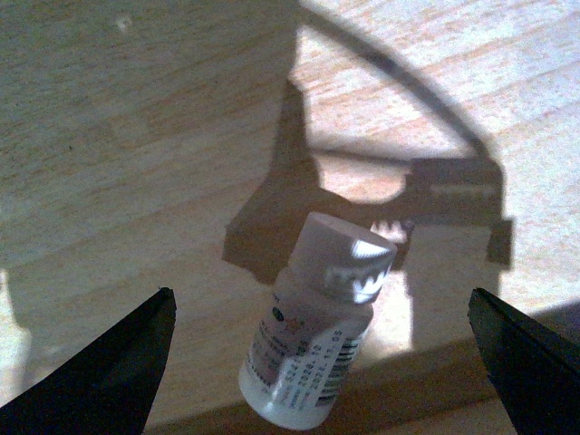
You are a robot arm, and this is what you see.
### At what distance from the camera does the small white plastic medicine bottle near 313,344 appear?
approx. 90mm

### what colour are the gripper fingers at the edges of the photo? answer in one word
black

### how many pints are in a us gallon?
there are 8 pints in a us gallon.

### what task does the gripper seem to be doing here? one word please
grasping

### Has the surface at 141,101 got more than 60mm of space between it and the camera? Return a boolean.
true

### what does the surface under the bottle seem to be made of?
it looks like it's made of wood.

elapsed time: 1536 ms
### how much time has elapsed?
1536 ms

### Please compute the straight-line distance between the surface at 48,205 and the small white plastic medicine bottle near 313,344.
approx. 101mm

